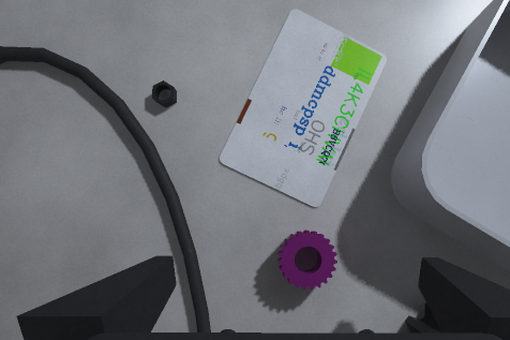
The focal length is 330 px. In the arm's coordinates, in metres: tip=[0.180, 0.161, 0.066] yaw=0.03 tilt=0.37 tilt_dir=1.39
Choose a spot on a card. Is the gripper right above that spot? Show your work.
Card: at (303, 108)
Going straight down, the gripper lands at: (295, 267)
Gap right in the picture ≈ 0.003 m
Gap up in the picture ≈ 0.076 m
Picture right, in the arm's axes = (cos(yaw), sin(yaw)) = (cos(0.03), sin(0.03)) = (1.000, 0.030)
Picture up, in the arm's axes = (-sin(yaw), cos(yaw)) = (-0.030, 1.000)
Move = gap right * picture right + gap up * picture up = 0.003 * (1.000, 0.030) + 0.076 * (-0.030, 1.000) = (0.001, 0.076) m
Target = tip + move = (0.180, 0.161) + (0.001, 0.076) = (0.181, 0.237) m
Distance to move = sqrt(0.001^2 + 0.076^2) = 0.076 m
Lined up (within 0.02 m)? 0.076 >= 0.02, so no
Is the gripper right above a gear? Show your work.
Gear: at (317, 269)
Going straight down, the gripper lands at: (295, 267)
Gap right in the picture ≈ 0.010 m
Gap up in the picture ≈ -0.001 m
Picture right, in the arm's axes = (cos(yaw), sin(yaw)) = (cos(0.03), sin(0.03)) = (1.000, 0.030)
Picture up, in the arm's axes = (-sin(yaw), cos(yaw)) = (-0.030, 1.000)
Move = gap right * picture right + gap up * picture up = 0.010 * (1.000, 0.030) + (-0.001) * (-0.030, 1.000) = (0.010, -0.001) m
Target = tip + move = (0.180, 0.161) + (0.010, -0.001) = (0.190, 0.160) m
Distance to move = sqrt(0.010^2 + (-0.001)^2) = 0.010 m
Lined up (within 0.02 m)? 0.010 < 0.02, so yes
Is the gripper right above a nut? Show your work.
Nut: at (161, 88)
Going straight down, the gripper lands at: (295, 267)
Gap right in the picture ≈ -0.064 m
Gap up in the picture ≈ 0.082 m
Picture right, in the arm's axes = (cos(yaw), sin(yaw)) = (cos(0.03), sin(0.03)) = (1.000, 0.030)
Picture up, in the arm's axes = (-sin(yaw), cos(yaw)) = (-0.030, 1.000)
Move = gap right * picture right + gap up * picture up = -0.064 * (1.000, 0.030) + 0.082 * (-0.030, 1.000) = (-0.066, 0.080) m
Target = tip + move = (0.180, 0.161) + (-0.066, 0.080) = (0.114, 0.241) m
Distance to move = sqrt((-0.066)^2 + 0.080^2) = 0.104 m
Lined up (within 0.02 m)? 0.104 >= 0.02, so no
